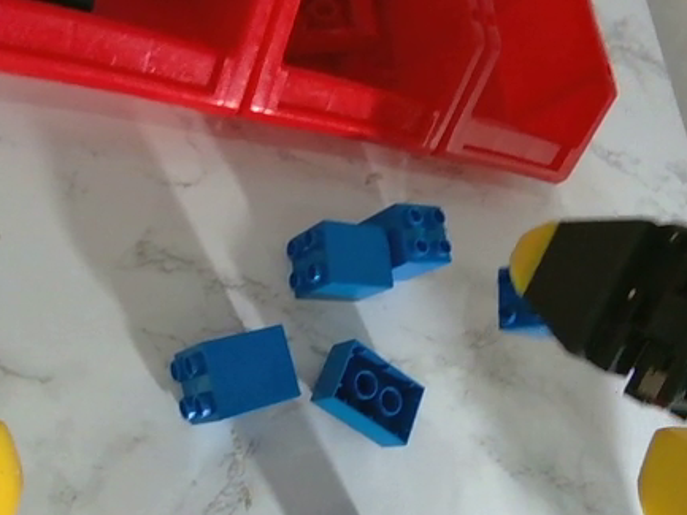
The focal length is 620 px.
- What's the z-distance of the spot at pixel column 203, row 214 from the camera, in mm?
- I'd estimate 293 mm.
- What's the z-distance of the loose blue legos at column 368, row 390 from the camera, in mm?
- I'd estimate 295 mm.
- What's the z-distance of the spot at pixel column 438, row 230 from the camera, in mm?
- I'd estimate 325 mm.
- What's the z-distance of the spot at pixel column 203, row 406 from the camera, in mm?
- I'd estimate 239 mm.
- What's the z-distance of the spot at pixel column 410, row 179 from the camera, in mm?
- I'd estimate 381 mm.
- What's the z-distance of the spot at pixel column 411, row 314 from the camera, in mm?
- I'd estimate 350 mm.
